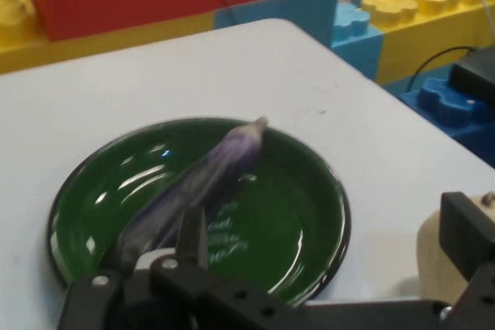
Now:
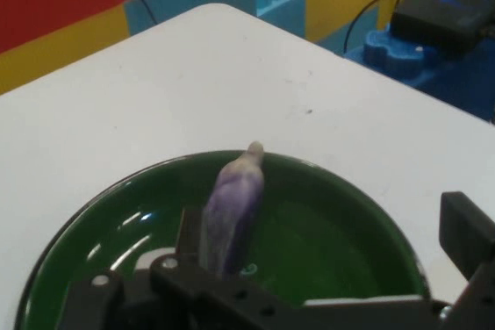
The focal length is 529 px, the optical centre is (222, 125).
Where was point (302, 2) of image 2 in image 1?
[379, 42]
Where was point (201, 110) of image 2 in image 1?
[239, 94]
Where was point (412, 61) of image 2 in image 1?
[460, 111]
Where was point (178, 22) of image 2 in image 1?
[245, 28]
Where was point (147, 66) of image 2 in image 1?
[209, 55]
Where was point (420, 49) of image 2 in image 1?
[472, 102]
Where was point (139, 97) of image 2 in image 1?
[195, 76]
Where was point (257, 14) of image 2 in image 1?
[332, 44]
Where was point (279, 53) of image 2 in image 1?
[317, 66]
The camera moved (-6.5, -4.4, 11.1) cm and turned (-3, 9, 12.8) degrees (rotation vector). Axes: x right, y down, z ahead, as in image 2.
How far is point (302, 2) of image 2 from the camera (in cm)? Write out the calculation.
In image 1: (379, 42)
Lens distortion: small
Without the rotation = (379, 42) rotated by (3, -9, -12.8) degrees = (269, -7)
Shift in x = 269 - 302 = -33 px
Pixels from centre = 269 - 222 = 47 px
Depth = (focal length · move right - pixels from centre · move ahead) / shift = (529 · (-6.5) - 47 · 11.1) / (-33) = (-3438.5 - 521.7) / (-33) = -3960.2 / (-33) = 120.0 cm
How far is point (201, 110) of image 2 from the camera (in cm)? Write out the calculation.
In image 1: (239, 94)
Lens distortion: small
Without the rotation = (239, 94) rotated by (3, -9, -12.8) degrees = (146, 72)
Shift in x = 146 - 201 = -55 px
Pixels from centre = 146 - 222 = -76 px
Depth = (focal length · move right - pixels from centre · move ahead) / shift = (529 · (-6.5) - (-76) · 11.1) / (-55) = (-3438.5 - (-843.6)) / (-55) = -2594.9 / (-55) = 47.2 cm
